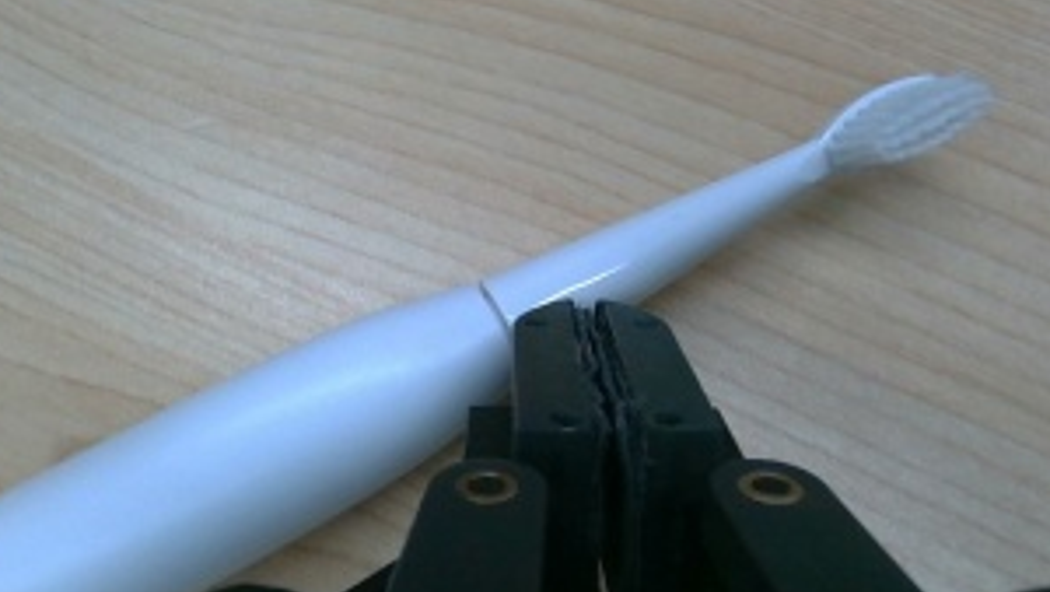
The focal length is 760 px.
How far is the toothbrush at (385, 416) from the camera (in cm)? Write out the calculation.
Actual span ≈ 1.9 cm
Endpoints: (341, 332), (412, 468)
Span in the image = √((412 - 341)² + (468 - 332)²) = 153 px
Depth = focal length × actual span / span in the image = 760 × 1.9 / 153 = 9.4 cm
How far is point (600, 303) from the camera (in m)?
0.098
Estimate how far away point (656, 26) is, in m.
0.144
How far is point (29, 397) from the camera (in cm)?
12.5
